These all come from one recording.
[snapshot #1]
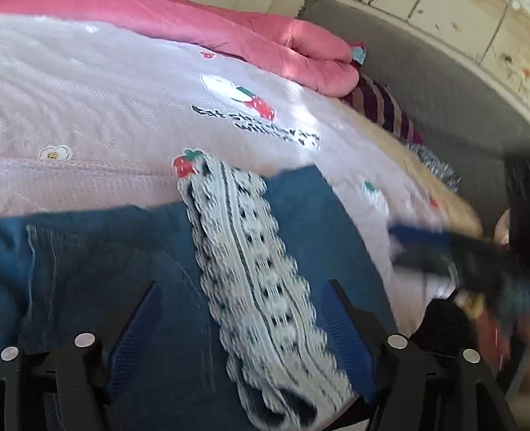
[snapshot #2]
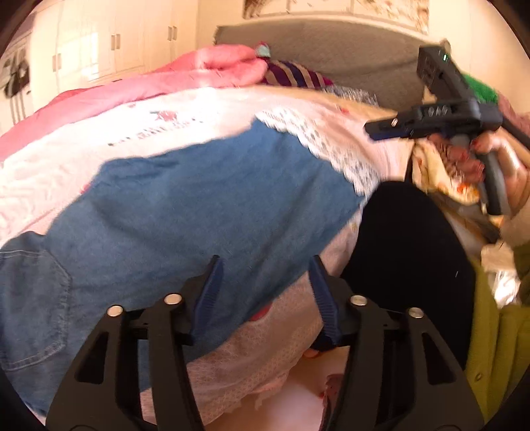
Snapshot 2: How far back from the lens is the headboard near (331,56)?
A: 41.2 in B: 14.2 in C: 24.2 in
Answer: A
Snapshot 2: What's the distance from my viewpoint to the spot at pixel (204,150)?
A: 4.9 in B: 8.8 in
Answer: B
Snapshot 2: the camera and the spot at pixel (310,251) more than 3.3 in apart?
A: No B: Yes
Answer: B
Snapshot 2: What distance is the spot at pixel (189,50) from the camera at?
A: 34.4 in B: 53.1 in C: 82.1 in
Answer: C
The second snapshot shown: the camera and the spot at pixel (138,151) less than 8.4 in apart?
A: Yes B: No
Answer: B
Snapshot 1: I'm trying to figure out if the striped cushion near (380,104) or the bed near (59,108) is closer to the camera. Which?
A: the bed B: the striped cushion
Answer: A
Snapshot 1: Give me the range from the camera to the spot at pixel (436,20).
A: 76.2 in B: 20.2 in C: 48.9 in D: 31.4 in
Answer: C
